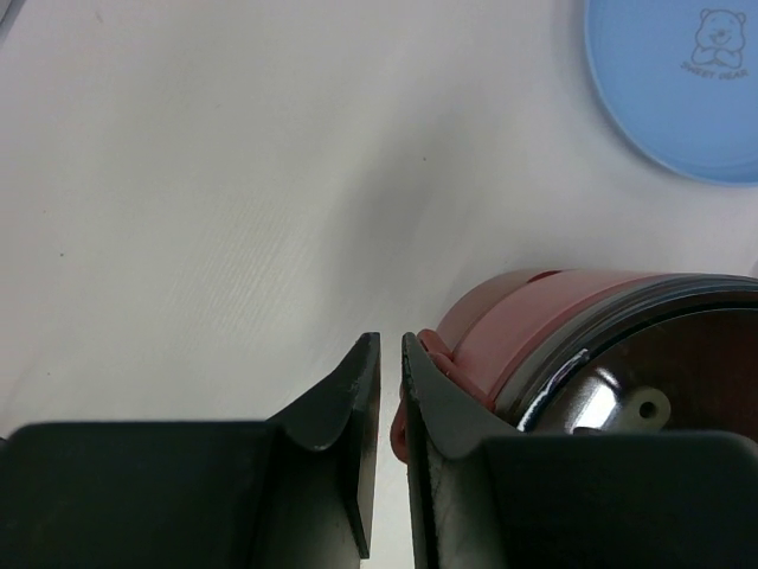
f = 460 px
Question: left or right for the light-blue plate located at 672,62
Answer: Right.

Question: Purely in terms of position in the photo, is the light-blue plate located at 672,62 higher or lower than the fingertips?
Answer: Higher.

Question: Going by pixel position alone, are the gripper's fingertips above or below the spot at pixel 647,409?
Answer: Above.

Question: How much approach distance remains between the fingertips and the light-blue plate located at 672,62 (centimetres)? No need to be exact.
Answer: Approximately 22 cm.

